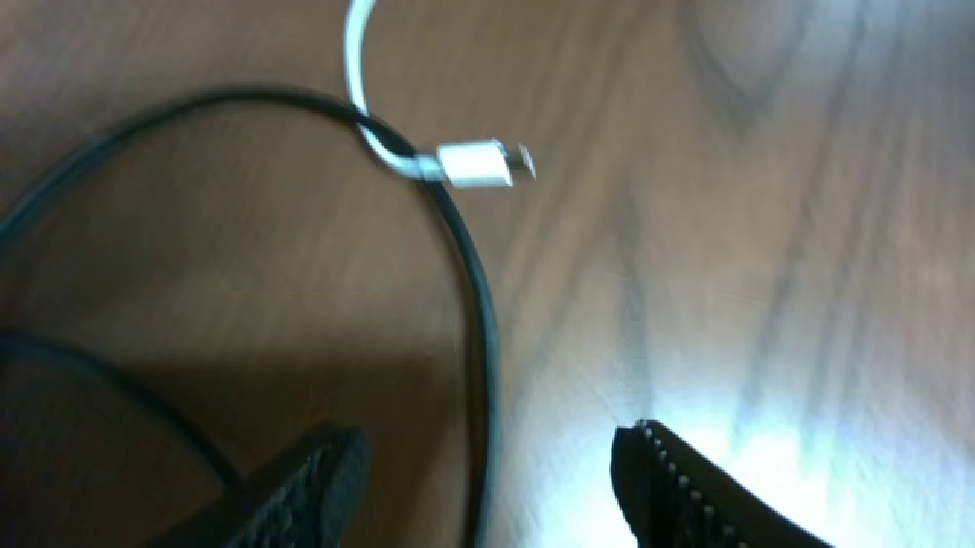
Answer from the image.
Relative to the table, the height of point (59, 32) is 0.0cm.
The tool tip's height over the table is 4.6cm.
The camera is 14.5cm above the table.
